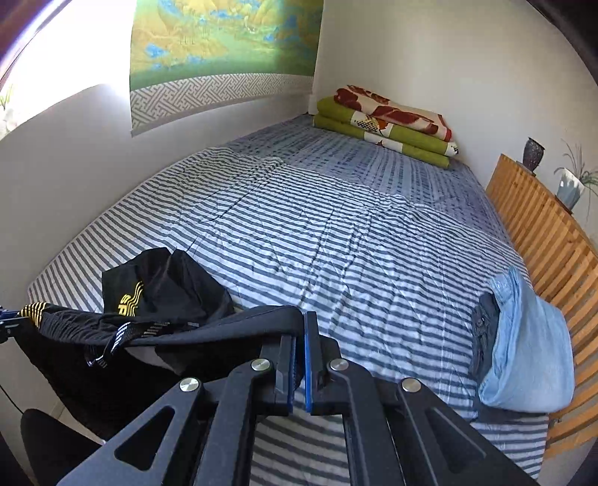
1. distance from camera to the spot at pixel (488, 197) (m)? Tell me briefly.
The camera is 1.010 meters from the spot at pixel (488, 197).
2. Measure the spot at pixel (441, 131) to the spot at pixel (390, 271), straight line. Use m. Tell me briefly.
Just about 1.187 meters.
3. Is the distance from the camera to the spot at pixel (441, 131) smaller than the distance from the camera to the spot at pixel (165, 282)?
no
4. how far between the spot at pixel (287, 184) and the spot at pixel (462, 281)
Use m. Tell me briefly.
approx 0.589 meters
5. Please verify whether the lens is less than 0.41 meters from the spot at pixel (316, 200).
no
